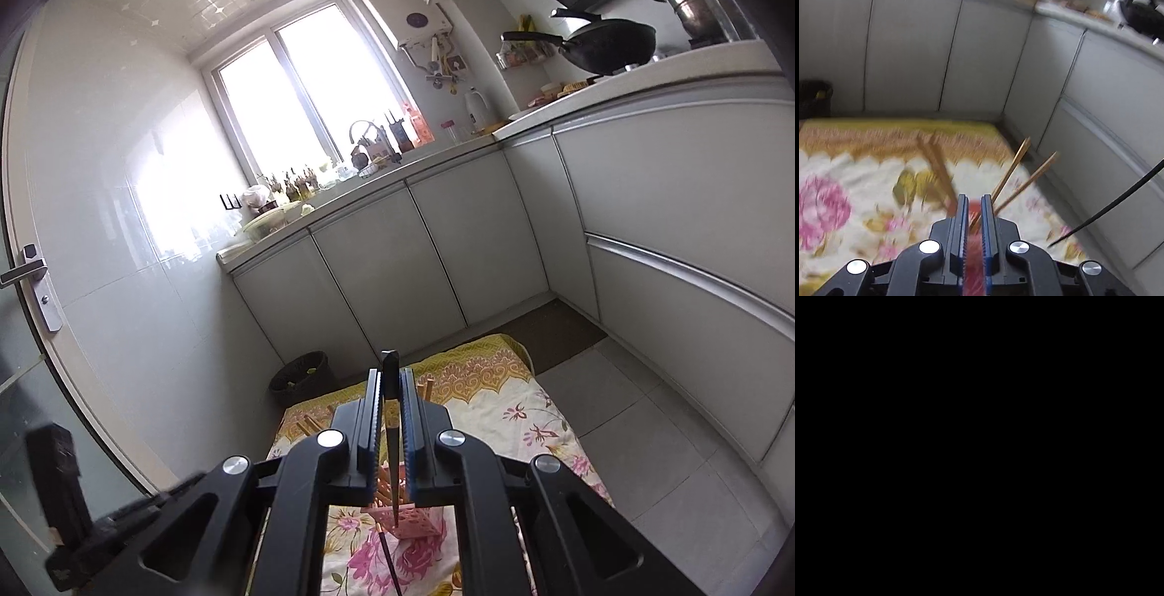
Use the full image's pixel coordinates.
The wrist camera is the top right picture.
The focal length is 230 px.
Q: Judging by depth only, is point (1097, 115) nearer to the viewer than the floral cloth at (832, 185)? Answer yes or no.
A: no
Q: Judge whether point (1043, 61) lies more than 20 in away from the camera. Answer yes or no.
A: yes
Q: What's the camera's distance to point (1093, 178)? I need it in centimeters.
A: 84.9 cm
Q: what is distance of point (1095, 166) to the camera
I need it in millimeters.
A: 836 mm
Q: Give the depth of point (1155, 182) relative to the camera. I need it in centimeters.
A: 60.0 cm
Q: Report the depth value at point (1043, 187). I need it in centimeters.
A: 110.1 cm
